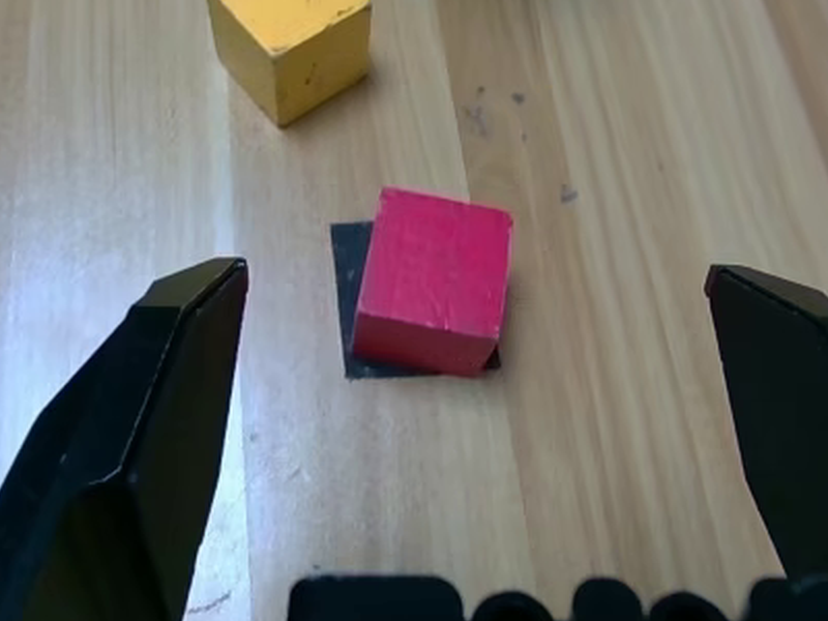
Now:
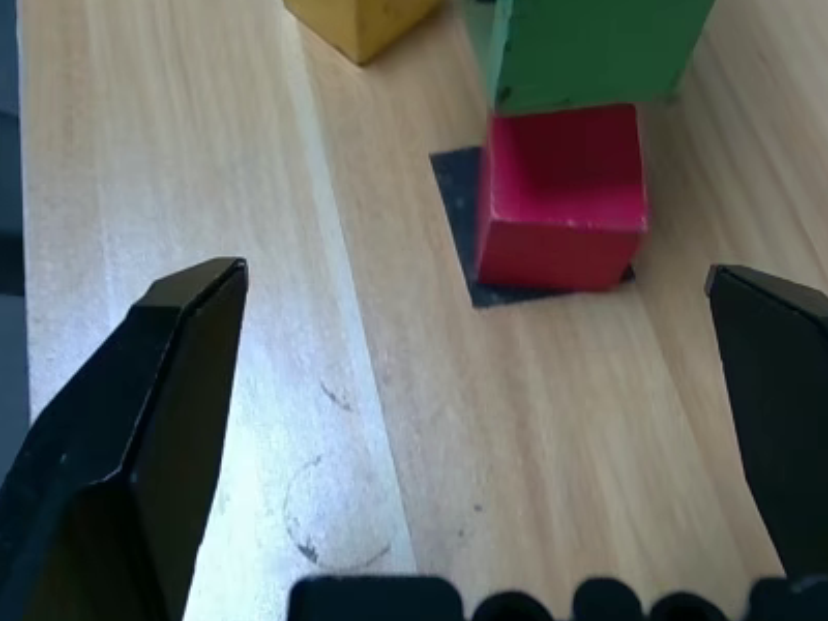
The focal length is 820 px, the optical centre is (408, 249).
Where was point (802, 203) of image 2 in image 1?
[668, 313]
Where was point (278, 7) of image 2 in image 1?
[213, 59]
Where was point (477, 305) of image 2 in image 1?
[349, 375]
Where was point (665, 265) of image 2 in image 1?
[530, 358]
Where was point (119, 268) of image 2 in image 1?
[21, 300]
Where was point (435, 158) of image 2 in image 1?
[335, 228]
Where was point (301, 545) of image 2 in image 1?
hidden
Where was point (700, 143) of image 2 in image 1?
[586, 244]
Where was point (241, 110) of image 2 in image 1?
[160, 159]
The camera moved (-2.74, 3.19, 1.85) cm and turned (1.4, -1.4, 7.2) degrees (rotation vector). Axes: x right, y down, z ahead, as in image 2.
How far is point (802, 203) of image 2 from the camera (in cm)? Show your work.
Match in image 1: (668, 313)
Lens distortion: small
With the camera's turn undone = (668, 313) rotated by (-1.4, 1.4, -7.2) degrees = (698, 299)
Shift in x = 698 - 802 = -104 px
Pixels from centre = 698 - 408 = 290 px
Depth = (focal length * move right - pixels from centre * move ahead) / shift = (820 * (-2.74) - 290 * 1.85) / (-104) = (-2246.8 - 536.5) / (-104) = -2783.3 / (-104) = 26.8 cm
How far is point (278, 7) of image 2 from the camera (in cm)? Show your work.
Match in image 1: (213, 59)
Lens distortion: small
With the camera's turn undone = (213, 59) rotated by (-1.4, 1.4, -7.2) degrees = (214, 105)
Shift in y = 105 - 7 = 98 px
Pixels from centre = 105 - 249 = -144 px
Depth = (focal length * move down - pixels from centre * move ahead) / shift = (820 * 3.19 - (-144) * 1.85) / 98 = (2615.8 - (-266.4)) / 98 = 2882.2 / 98 = 29.4 cm
